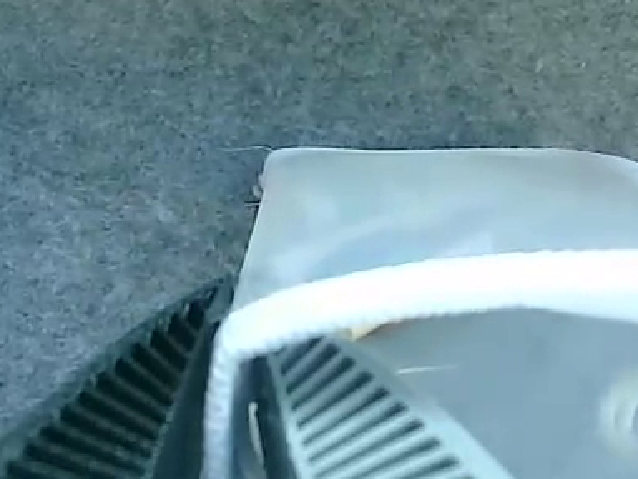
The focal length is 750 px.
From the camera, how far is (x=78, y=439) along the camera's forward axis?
0.307 ft

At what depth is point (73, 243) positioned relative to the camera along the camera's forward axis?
10.35 inches

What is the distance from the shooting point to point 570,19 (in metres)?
0.308

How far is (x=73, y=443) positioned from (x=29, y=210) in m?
0.189

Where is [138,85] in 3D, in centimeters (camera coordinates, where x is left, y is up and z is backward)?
(6.8, 5.8, -27.7)

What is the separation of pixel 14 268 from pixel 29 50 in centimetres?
8.3

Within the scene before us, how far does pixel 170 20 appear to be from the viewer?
28.4 cm

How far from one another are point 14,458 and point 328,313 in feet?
0.147

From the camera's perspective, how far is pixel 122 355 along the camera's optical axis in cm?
11.3

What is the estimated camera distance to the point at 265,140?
0.280 metres

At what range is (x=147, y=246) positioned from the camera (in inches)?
10.45

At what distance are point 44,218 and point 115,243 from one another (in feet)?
0.090

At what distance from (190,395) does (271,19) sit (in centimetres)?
21.2

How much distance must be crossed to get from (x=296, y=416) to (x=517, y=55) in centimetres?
23.7

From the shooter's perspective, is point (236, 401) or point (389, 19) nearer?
point (236, 401)

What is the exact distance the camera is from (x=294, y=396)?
0.104 m

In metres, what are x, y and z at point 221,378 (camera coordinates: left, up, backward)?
(0.014, -0.021, -0.112)

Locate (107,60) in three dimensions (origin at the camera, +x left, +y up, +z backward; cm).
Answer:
(8.1, 6.8, -27.7)

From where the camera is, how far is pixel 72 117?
27.1 cm

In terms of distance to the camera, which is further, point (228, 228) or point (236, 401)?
point (228, 228)

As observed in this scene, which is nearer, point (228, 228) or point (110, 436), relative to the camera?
point (110, 436)
